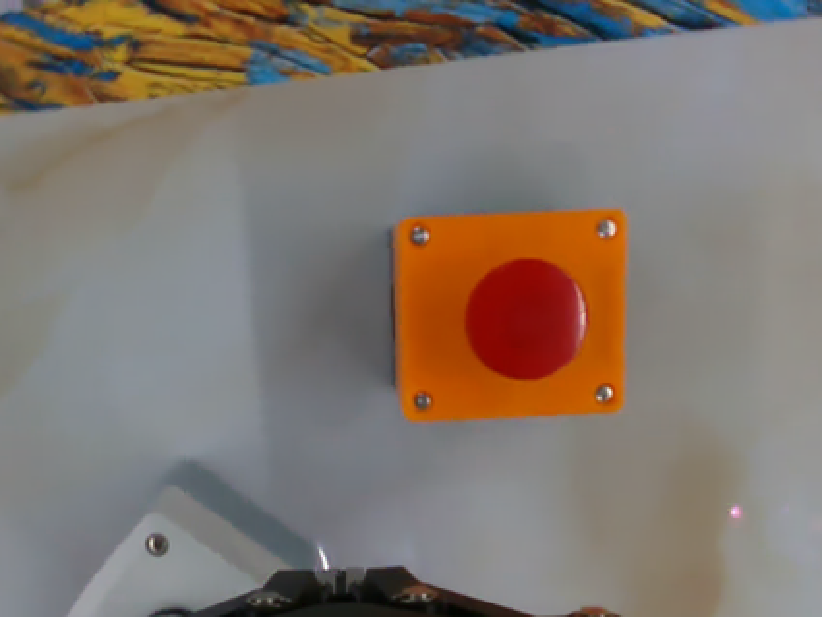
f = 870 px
the orange box at pixel (x=509, y=316) how wide
Answer in cm. Reply in plain English.
That'd be about 7.9 centimeters.

Distance of the grey box at pixel (x=176, y=561) relative to the orange box at pixel (x=509, y=316) (cm)? Reply in plain English.
About 14.2 centimeters apart.

From the camera, how far is the grey box at pixel (x=176, y=561) (cm)? Reply in plain English.
Around 30.5 centimeters.

